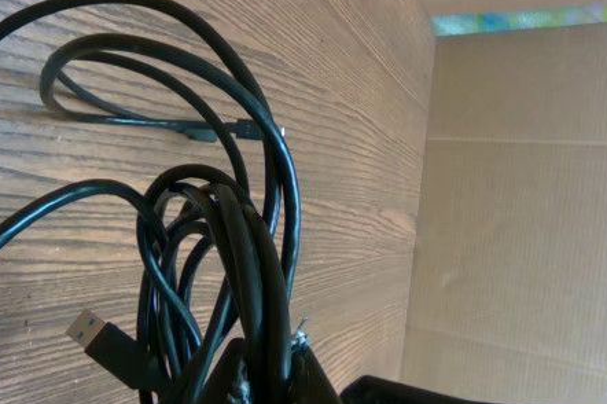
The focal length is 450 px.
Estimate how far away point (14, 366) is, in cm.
21.3
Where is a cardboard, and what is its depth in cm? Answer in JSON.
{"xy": [556, 323], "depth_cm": 78.3}
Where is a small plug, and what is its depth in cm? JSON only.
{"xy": [114, 349], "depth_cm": 16.7}
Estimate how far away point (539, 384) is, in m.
0.793
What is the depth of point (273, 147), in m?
0.131
